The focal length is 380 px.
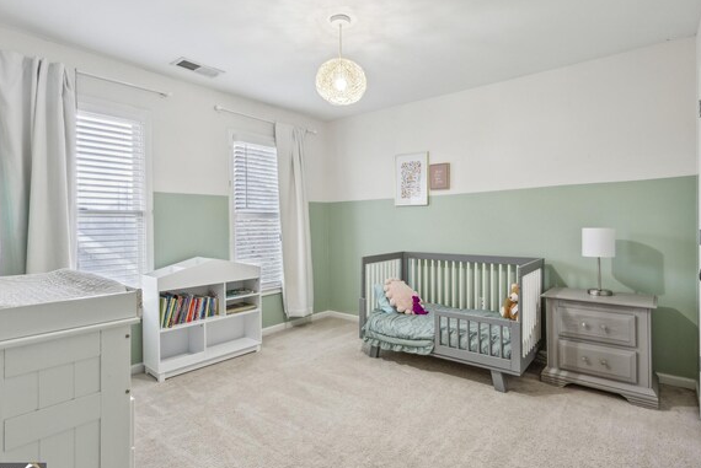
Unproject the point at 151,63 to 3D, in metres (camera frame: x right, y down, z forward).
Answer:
(-1.61, -1.39, 3.10)

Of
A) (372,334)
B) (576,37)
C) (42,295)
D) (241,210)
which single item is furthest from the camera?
(241,210)

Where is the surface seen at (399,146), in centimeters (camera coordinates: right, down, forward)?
(55, -98, 420)

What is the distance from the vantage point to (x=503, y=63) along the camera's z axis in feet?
10.0

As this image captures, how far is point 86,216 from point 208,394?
163 centimetres

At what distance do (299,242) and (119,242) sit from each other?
1.77m

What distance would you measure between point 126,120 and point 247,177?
1.21m

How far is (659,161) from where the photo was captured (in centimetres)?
273

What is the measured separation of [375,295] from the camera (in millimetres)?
3653

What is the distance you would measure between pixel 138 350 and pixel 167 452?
1.38 m

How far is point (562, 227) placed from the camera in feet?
10.4

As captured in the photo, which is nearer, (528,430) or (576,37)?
(528,430)

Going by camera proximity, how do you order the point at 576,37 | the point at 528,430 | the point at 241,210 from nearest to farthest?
the point at 528,430 < the point at 576,37 < the point at 241,210

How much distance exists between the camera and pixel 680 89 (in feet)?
8.67

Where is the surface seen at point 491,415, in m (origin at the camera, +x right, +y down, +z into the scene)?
(0.87, 1.12, 2.34)

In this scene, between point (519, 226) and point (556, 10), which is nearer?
point (556, 10)

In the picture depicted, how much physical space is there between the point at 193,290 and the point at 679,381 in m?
3.90

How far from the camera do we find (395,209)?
4.29m

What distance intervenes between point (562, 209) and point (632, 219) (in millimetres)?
493

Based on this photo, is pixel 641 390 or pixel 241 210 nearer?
pixel 641 390

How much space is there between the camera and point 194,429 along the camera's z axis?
2278mm

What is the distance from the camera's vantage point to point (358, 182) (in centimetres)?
460

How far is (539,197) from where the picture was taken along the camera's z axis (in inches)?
129
